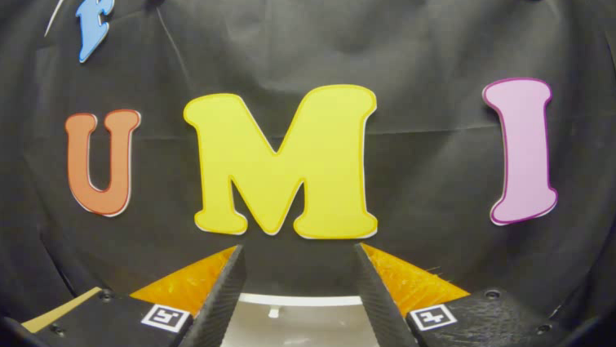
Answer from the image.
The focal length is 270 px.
**Question:** Depth of point (242, 13) from the viewer? A rough figure will do.
**Answer:** about 43 cm

**Question:** Which is farther out, point (476, 33) or point (110, 175)?
**Answer:** point (110, 175)

**Question:** I need to know which is nearer the camera, point (112, 24) or point (387, 266).
**Answer:** point (387, 266)

**Question:** What's the camera's distance to point (152, 231)? A rough figure will do.
**Answer:** about 51 cm

**Question:** If I'm looking through this camera, how far away is point (342, 4)? A rough figure will do.
**Answer:** about 40 cm

**Question:** So how far is point (152, 231) from point (242, 13)? A rough figure will do.
**Answer:** about 58 cm

